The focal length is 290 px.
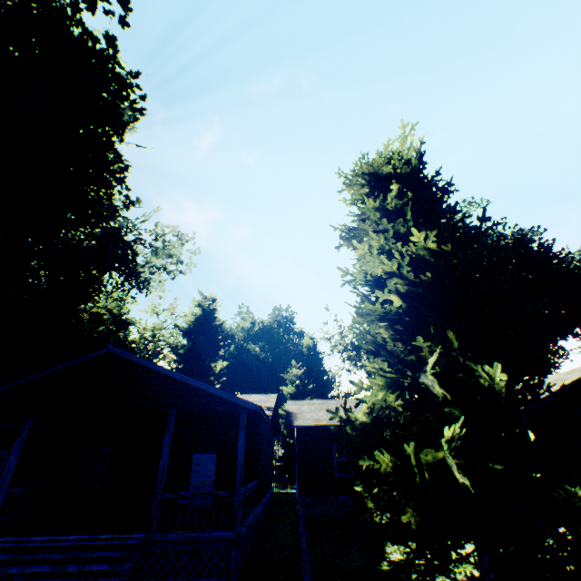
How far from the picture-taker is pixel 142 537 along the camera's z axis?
27.5 ft

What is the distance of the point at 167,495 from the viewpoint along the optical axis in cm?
902

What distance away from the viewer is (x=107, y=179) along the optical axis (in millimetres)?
17500

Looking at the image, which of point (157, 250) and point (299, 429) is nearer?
point (299, 429)

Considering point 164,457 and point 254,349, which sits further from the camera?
point 254,349

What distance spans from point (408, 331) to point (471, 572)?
723cm

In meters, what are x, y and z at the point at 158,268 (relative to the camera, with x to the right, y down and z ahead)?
(-12.18, -2.05, 26.80)

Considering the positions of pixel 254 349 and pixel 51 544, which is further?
pixel 254 349

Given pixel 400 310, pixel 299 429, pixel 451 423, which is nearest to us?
pixel 451 423

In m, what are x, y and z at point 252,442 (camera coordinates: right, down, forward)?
(-1.83, 7.38, 14.10)

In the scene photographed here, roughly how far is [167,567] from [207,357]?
105 ft

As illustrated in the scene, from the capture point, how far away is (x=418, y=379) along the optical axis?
6438 mm

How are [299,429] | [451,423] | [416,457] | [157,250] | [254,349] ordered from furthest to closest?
[254,349]
[157,250]
[299,429]
[451,423]
[416,457]

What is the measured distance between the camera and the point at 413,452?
17.2 ft

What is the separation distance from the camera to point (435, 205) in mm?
8812

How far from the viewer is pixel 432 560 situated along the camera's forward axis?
17.9 feet

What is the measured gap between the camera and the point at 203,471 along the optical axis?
13.5m

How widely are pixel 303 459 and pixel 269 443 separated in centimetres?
393

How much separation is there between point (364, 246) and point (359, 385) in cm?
393

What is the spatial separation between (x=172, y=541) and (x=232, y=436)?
5.81m

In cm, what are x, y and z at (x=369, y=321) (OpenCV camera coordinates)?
(238, 94, 870)

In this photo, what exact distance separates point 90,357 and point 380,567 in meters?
11.7

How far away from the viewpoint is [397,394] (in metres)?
6.48
